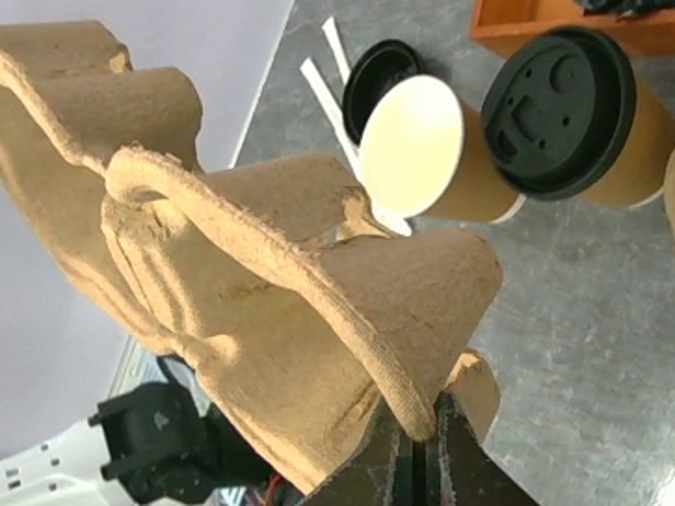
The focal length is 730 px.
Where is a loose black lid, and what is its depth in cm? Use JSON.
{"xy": [372, 71], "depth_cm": 59.1}
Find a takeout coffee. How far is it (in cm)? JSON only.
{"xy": [558, 119], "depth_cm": 35.9}
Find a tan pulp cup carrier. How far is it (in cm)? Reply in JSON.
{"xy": [216, 270], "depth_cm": 18.0}
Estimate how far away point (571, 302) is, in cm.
46.5
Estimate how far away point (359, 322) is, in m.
0.117
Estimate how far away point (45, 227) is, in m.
0.252
